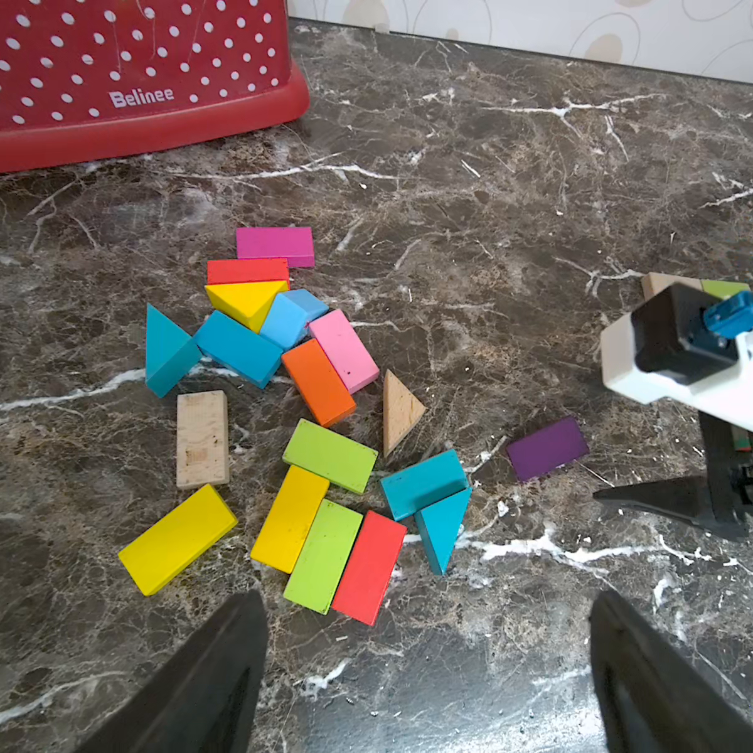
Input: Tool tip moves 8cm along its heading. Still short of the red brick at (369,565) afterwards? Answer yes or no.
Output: Yes.
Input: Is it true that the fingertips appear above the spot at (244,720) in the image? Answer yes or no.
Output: Yes.
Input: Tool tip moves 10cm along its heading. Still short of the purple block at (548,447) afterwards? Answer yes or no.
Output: Yes.
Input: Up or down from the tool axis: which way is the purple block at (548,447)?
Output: down
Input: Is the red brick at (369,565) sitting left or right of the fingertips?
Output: left
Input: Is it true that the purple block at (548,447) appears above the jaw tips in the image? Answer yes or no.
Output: Yes.
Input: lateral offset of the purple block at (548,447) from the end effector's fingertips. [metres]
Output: right 0.102
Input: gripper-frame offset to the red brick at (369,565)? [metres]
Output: left 0.035, then down 0.140, then forward 0.132
